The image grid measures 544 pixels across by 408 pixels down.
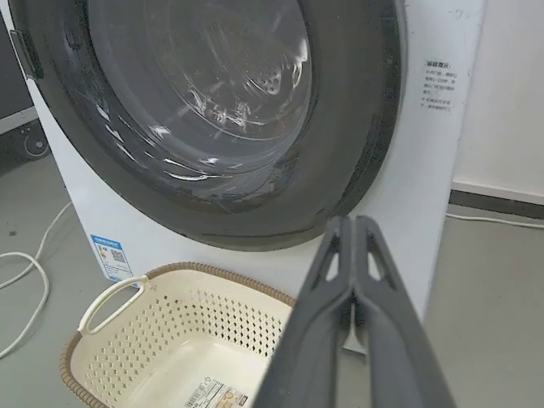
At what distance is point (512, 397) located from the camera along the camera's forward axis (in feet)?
1.849

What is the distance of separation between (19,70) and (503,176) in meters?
1.380

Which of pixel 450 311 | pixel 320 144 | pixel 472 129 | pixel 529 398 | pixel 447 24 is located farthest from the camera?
pixel 472 129

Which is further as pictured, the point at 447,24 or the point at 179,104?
the point at 179,104

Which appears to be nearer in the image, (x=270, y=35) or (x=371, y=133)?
(x=371, y=133)

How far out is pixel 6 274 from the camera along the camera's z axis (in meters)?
0.946

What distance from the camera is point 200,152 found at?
0.585 m

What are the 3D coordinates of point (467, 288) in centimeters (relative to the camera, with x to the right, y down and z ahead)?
(39.9, 17.5, 76.3)

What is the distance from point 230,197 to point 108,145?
19.0cm

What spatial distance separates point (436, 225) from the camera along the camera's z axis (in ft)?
1.449

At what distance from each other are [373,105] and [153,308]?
1.620ft

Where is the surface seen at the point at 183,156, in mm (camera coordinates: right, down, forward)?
(-120, -66, 583)

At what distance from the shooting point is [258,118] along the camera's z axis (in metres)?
0.520

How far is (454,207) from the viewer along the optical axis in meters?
0.992

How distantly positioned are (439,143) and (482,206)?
2.252 ft

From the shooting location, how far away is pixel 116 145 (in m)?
0.580

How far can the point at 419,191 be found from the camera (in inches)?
16.91

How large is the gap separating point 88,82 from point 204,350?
450mm

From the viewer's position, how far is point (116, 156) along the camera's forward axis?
58.6cm

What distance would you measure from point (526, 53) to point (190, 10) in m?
0.680

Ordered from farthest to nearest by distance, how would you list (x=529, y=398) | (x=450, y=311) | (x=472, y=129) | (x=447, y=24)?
1. (x=472, y=129)
2. (x=450, y=311)
3. (x=529, y=398)
4. (x=447, y=24)

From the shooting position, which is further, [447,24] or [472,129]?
[472,129]

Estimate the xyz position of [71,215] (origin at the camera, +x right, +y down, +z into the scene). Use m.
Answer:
(-0.510, 0.031, 1.124)
